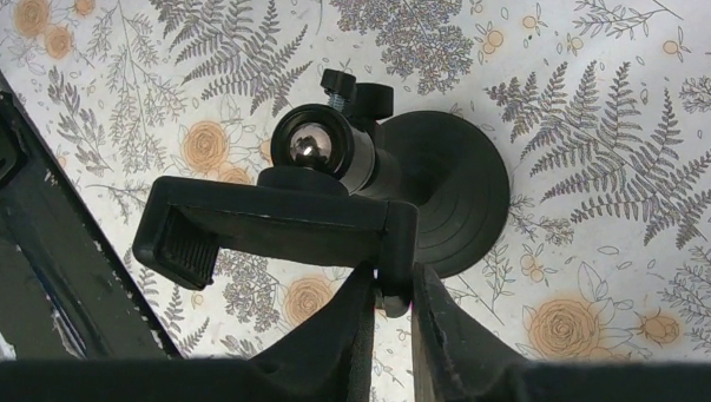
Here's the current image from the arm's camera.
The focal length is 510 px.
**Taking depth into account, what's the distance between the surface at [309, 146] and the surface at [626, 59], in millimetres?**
Straight line: 252 millimetres.

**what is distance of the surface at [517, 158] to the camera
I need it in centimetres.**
32.8 centimetres from the camera.

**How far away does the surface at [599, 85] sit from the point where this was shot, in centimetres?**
31.4 centimetres or so.

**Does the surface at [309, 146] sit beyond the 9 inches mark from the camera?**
no

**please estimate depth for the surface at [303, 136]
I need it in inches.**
I'd estimate 6.2 inches.

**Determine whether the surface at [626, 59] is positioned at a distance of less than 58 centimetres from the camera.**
yes

